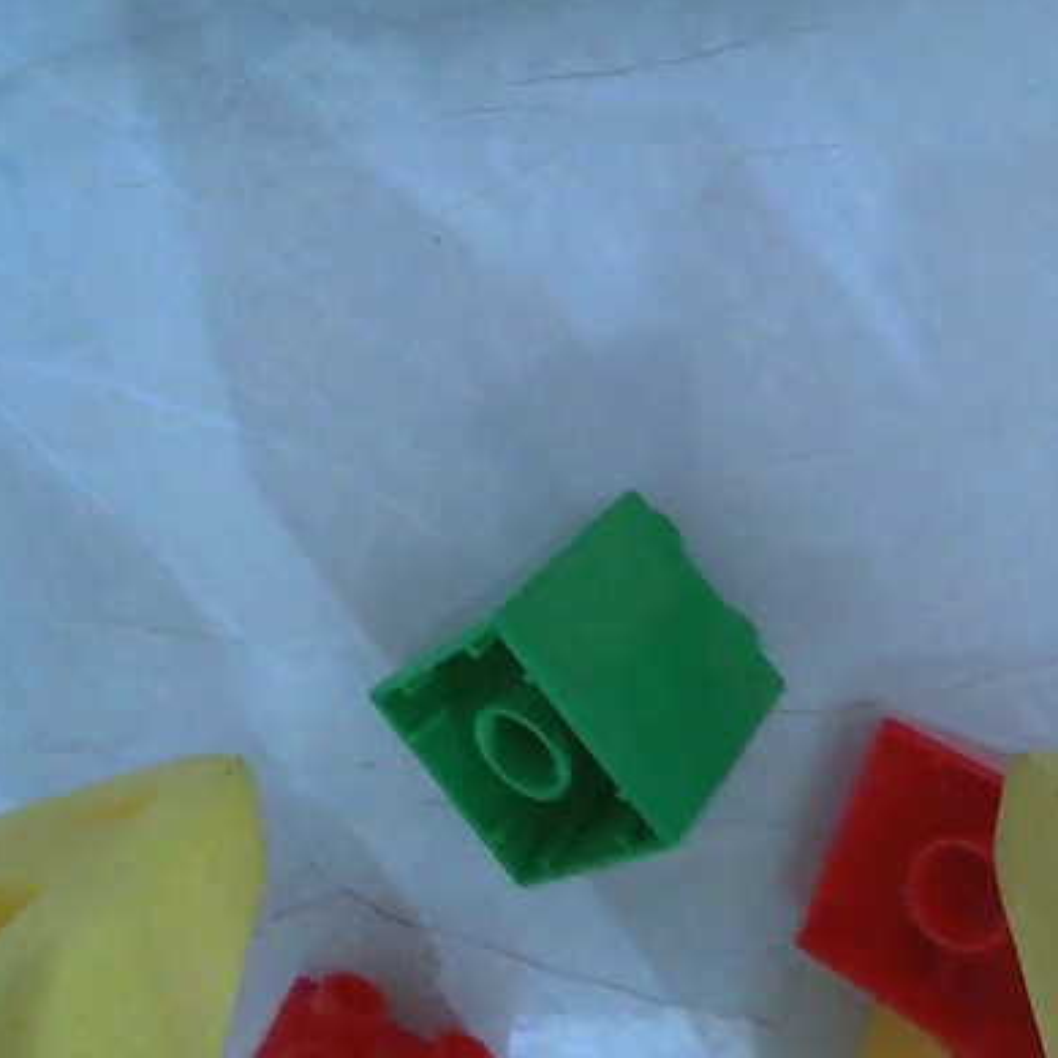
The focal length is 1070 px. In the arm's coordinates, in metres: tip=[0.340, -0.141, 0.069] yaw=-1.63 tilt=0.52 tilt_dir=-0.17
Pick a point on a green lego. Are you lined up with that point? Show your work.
Green lego: at (577, 692)
Spot straight below the gripper: (616, 756)
Error right in the picture ≈ -0.004 m
Error up in the picture ≈ 0.007 m
Picture right, in the arm's axes = (cos(yaw), sin(yaw)) = (cos(-1.63), sin(-1.63)) = (-0.059, -0.998)
Picture up, in the arm's axes = (-sin(yaw), cos(yaw)) = (0.998, -0.059)
Move = error right × picture right + error up × picture up = -0.004 × (-0.059, -0.998) + 0.007 × (0.998, -0.059) = (0.007, 0.004) m
New position = tip + move = (0.340, -0.141) + (0.007, 0.004) = (0.347, -0.137) m
Distance to move = √(0.007² + 0.004²) = 0.008 m
Lined up (within 0.02 m)? 0.008 < 0.02, so yes
